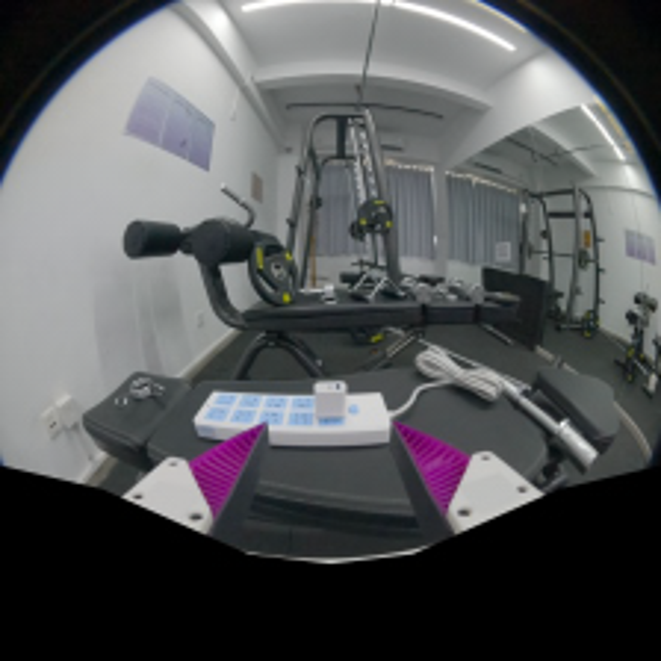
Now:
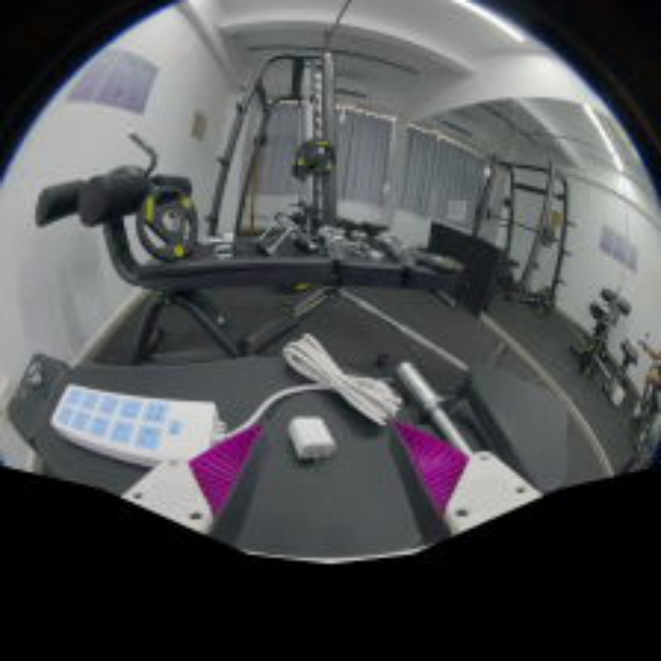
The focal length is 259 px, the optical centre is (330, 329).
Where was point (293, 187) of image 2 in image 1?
[349, 247]
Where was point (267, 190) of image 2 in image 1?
[324, 251]
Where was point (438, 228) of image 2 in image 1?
[489, 272]
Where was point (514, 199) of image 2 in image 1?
[550, 229]
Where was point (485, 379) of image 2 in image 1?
[550, 374]
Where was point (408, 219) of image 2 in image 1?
[460, 268]
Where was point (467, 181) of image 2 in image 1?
[507, 220]
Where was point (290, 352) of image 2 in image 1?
[422, 359]
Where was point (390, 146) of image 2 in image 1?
[433, 197]
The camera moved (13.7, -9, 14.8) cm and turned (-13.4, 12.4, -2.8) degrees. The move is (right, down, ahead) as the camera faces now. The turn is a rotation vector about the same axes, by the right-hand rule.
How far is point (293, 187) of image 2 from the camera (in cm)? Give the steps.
Match in image 1: (349, 247)
Lens distortion: too large to triangulate
Depth ≈ 378.0 cm
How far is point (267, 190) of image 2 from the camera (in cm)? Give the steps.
Match in image 1: (324, 251)
Lens distortion: too large to triangulate
Depth ≈ 374.0 cm
